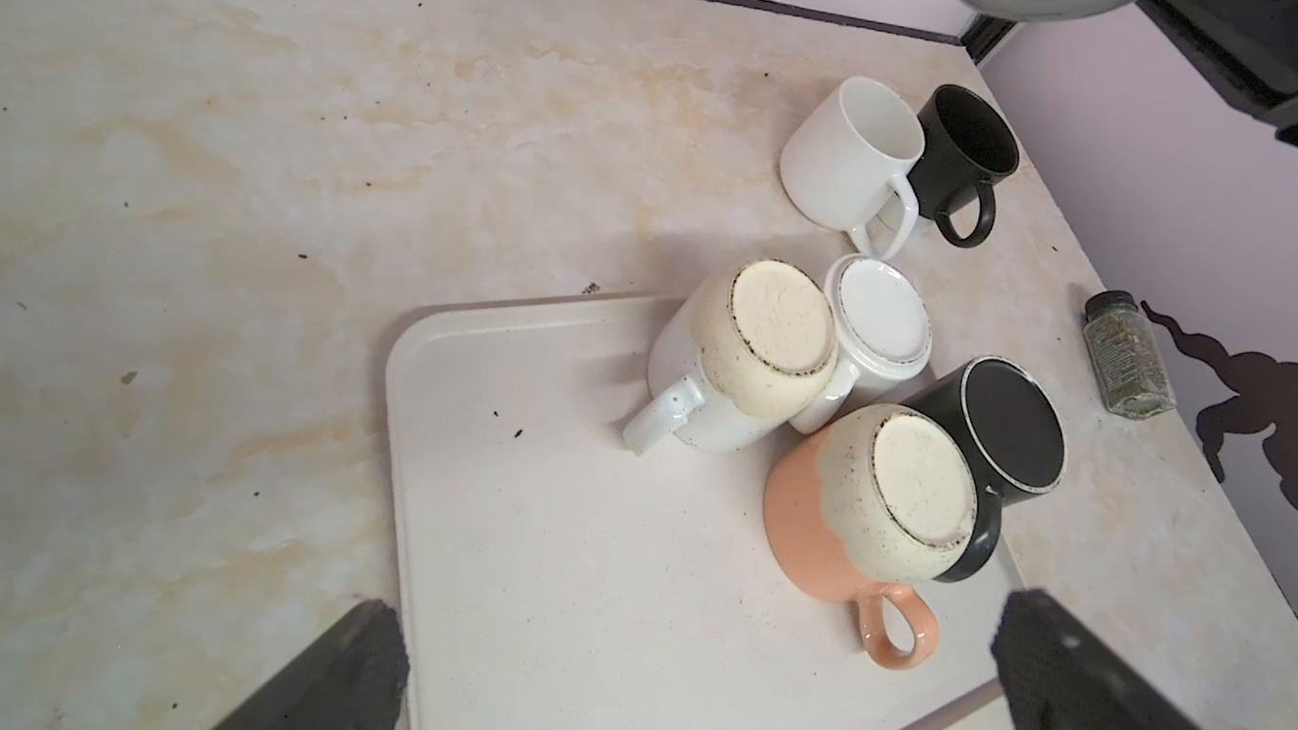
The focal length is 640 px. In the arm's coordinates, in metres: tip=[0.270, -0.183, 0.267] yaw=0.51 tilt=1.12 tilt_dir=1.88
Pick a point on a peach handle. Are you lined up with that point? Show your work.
Peach handle: pixel (901, 594)
Spot straight below the gripper: (468, 723)
Offset right in the picture ≈ 0.210 m
Offset up in the picture ≈ 0.054 m
Picture right, in the arm's axes = (cos(yaw), sin(yaw)) = (cos(0.51), sin(0.51)) = (0.873, 0.488)
Picture up, in the arm's axes = (-sin(yaw), cos(yaw)) = (-0.488, 0.873)
Move = offset right × picture right + offset up × picture up = 0.210 × (0.873, 0.488) + 0.054 × (-0.488, 0.873) = (0.157, 0.150) m
Target = tip + move = (0.270, -0.183) + (0.157, 0.150) = (0.427, -0.033) m
Distance to move = √(0.157² + 0.150²) = 0.217 m
Lined up (within 0.02 m)? 0.217 ≥ 0.02, so no
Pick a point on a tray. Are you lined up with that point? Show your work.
Tray: pixel (633, 686)
Spot straight below the gripper: (468, 723)
Offset right in the picture ≈ 0.077 m
Offset up in the picture ≈ 0.015 m
Picture right, in the arm's axes = (cos(yaw), sin(yaw)) = (cos(0.51), sin(0.51)) = (0.873, 0.488)
Picture up, in the arm's axes = (-sin(yaw), cos(yaw)) = (-0.488, 0.873)
Move = offset right × picture right + offset up × picture up = 0.077 × (0.873, 0.488) + 0.015 × (-0.488, 0.873) = (0.060, 0.051) m
Target = tip + move = (0.270, -0.183) + (0.060, 0.051) = (0.330, -0.132) m
Distance to move = √(0.060² + 0.051²) = 0.079 m
Lined up (within 0.02 m)? 0.079 ≥ 0.02, so no
